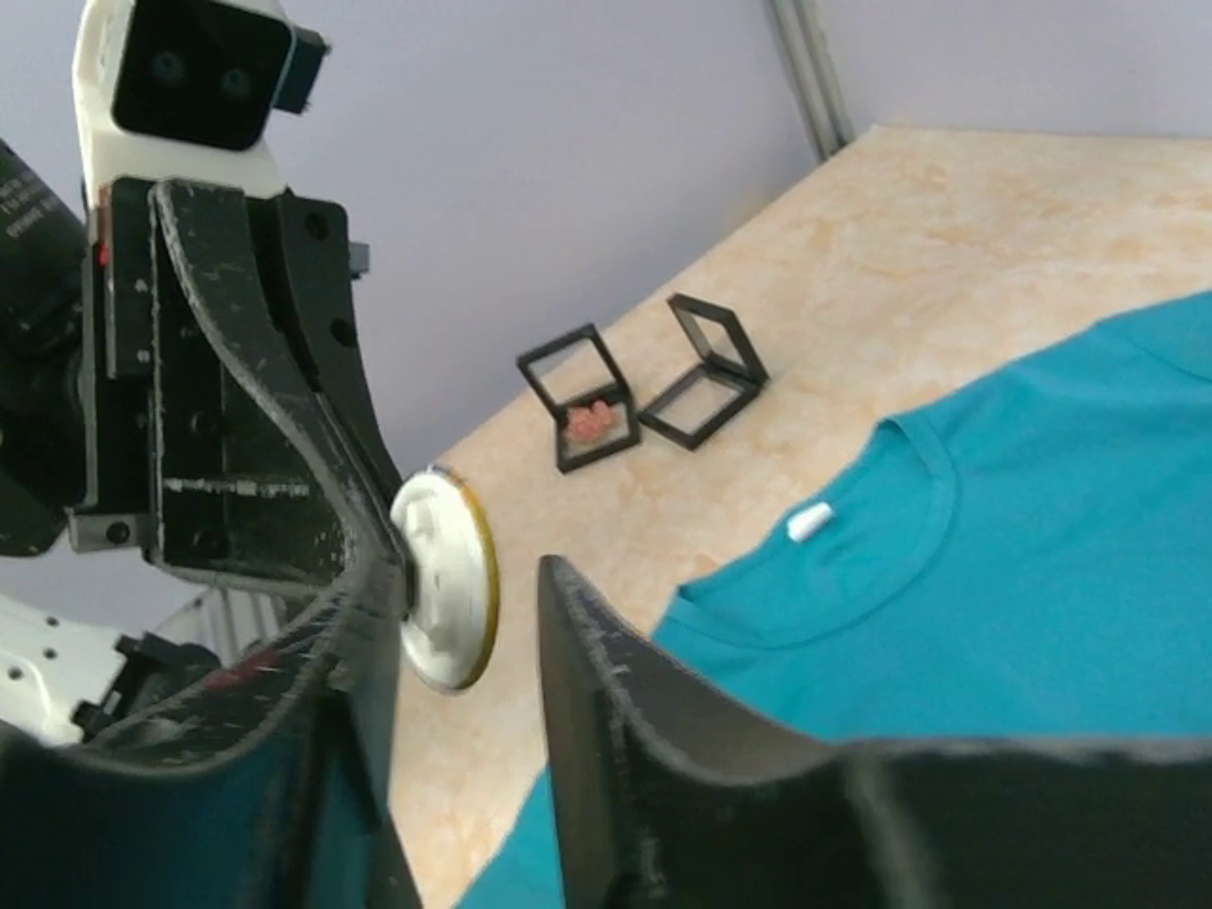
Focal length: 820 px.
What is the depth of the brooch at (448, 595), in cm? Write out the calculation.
Actual size ~ 4.1 cm
Edges: (438, 468), (457, 692)
Size in the image = sqrt((457 - 438)**2 + (692 - 468)**2) = 225 px
Depth = focal length * actual size / size in the image = 820 * 4.1 / 225 = 14.9 cm
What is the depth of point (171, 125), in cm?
22.1
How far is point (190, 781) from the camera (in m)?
0.042
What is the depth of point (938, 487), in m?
0.456
